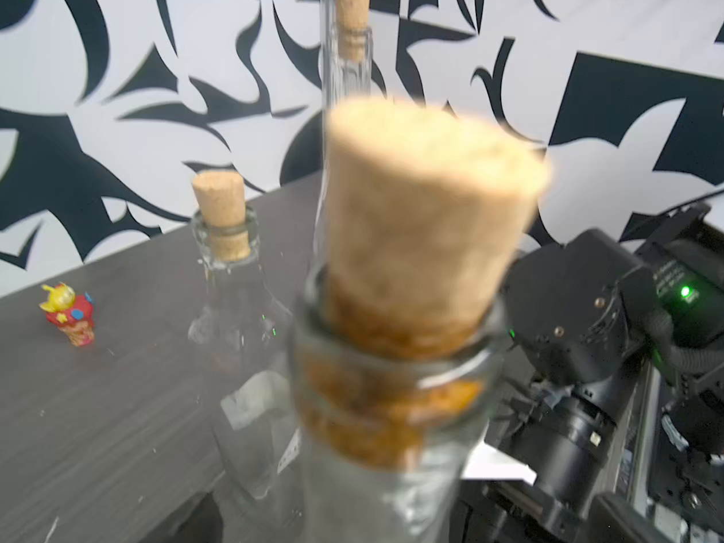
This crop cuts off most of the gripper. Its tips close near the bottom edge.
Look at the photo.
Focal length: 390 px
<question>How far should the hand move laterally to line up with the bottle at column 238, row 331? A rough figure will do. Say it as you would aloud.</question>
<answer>Nine centimetres to the left</answer>
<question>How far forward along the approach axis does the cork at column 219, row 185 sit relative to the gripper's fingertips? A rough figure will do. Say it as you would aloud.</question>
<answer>Eleven centimetres</answer>
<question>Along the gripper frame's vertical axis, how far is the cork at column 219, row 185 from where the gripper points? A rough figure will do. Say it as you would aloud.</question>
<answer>Five centimetres up</answer>
